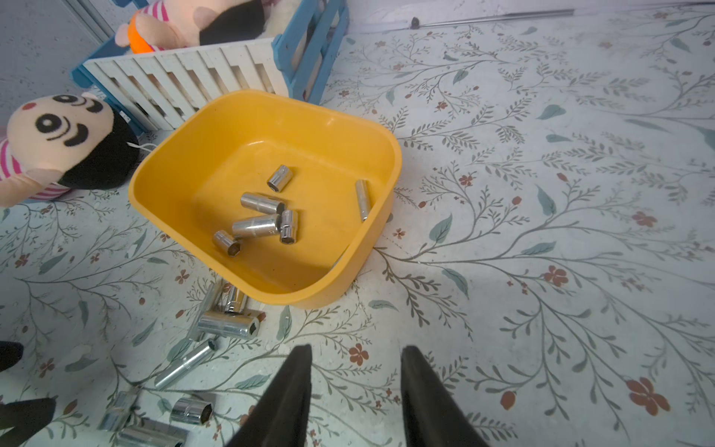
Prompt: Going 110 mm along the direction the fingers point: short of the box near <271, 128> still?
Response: Yes

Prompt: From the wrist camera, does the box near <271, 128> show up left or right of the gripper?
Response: Left

